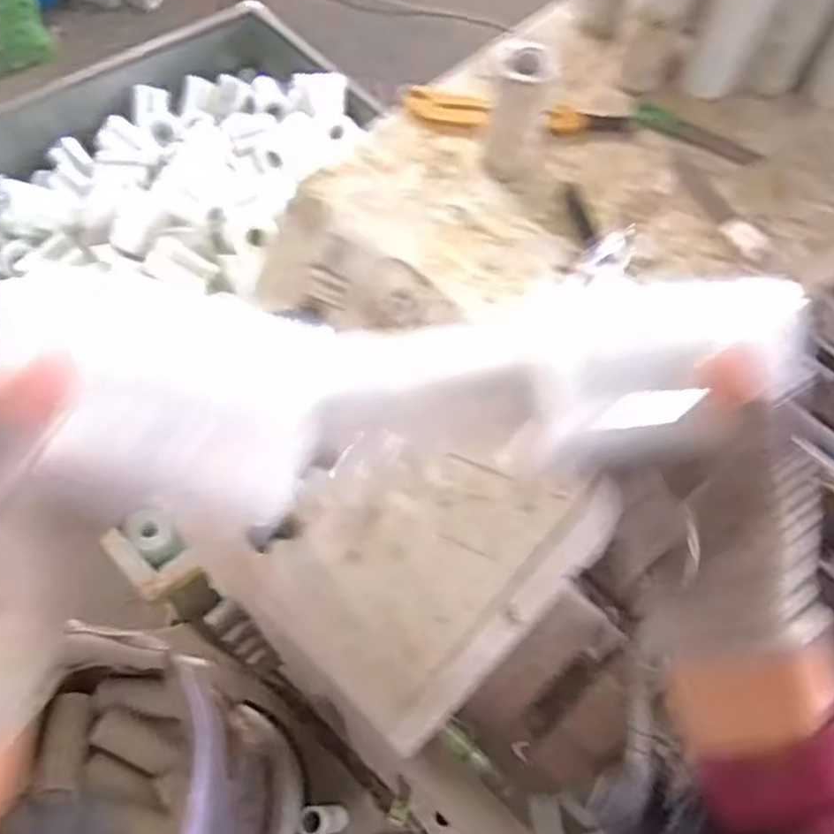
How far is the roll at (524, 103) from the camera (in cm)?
47.0
